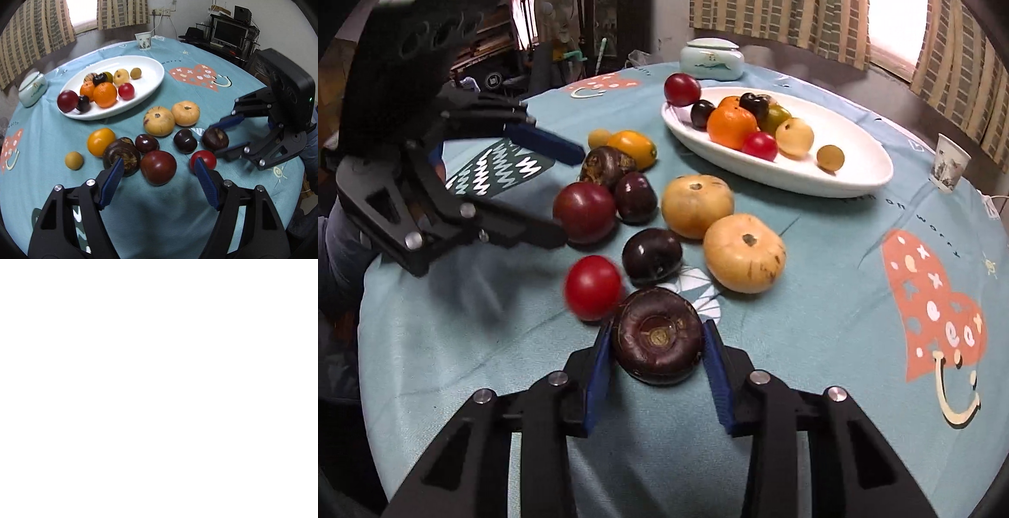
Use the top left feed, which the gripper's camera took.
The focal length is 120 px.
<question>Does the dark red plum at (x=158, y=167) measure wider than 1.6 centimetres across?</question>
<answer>yes</answer>
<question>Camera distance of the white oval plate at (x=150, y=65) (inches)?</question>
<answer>11.3 inches</answer>
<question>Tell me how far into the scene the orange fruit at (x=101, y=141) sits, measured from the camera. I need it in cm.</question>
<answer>13.8 centimetres</answer>
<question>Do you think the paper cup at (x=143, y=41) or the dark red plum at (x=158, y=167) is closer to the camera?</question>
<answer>the dark red plum</answer>
